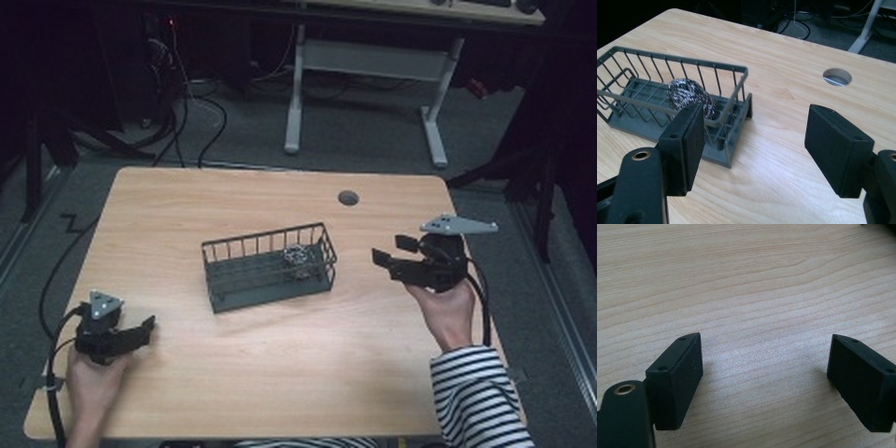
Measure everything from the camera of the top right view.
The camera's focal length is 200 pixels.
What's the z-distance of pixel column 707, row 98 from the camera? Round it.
~25cm
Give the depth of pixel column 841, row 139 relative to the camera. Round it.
~8cm
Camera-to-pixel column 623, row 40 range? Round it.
~53cm
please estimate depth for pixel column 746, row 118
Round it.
~33cm
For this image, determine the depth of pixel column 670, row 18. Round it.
~59cm
